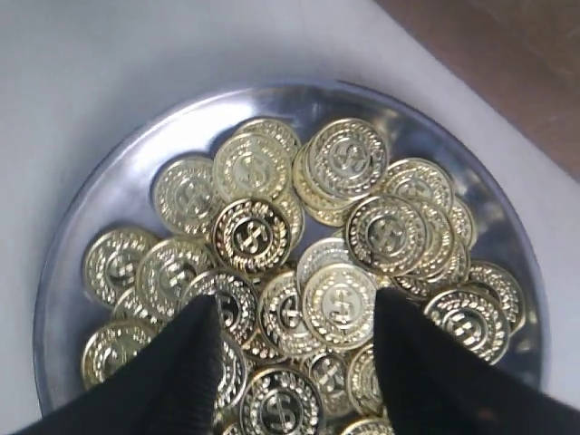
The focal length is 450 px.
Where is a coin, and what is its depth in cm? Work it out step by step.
Location: (113, 256)
Edges: (95, 296), (131, 228)
Size in pixels = √((131 - 95)² + (296 - 228)²) = 77 px
Actual size ≈ 3.2 cm
Depth = focal length × actual size / size in pixels = 450 × 3.2 / 77 = 18.7 cm
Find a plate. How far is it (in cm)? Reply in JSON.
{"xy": [113, 198], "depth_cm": 19.3}
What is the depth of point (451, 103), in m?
0.206
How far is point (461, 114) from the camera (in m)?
0.206
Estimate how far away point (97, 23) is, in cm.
21.0
